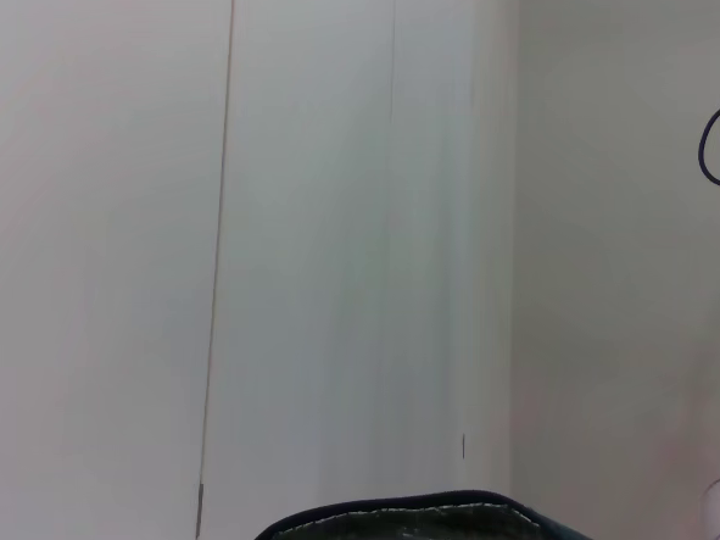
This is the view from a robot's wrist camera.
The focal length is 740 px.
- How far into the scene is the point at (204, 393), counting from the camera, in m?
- Roughly 0.626 m from the viewpoint.
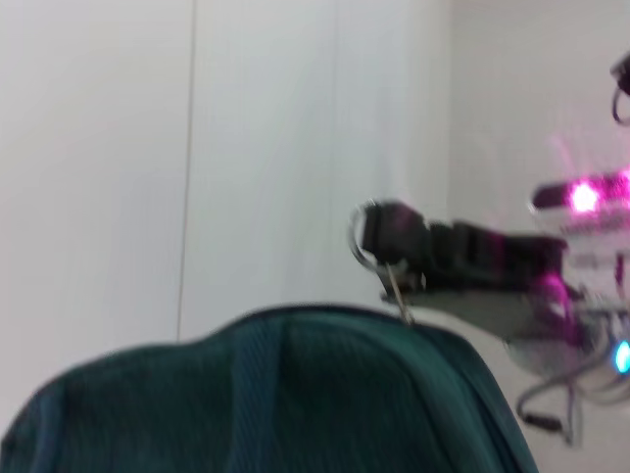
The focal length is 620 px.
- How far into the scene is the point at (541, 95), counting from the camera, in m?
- Roughly 1.659 m from the viewpoint.
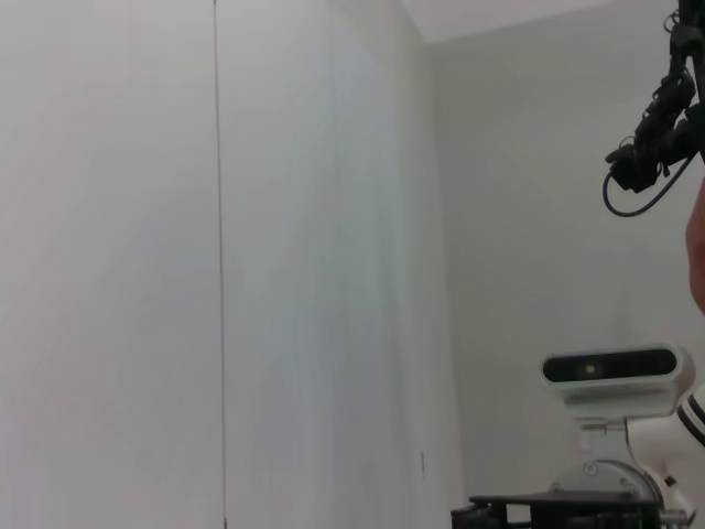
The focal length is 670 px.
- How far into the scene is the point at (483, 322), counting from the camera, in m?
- Roughly 1.785 m from the viewpoint.
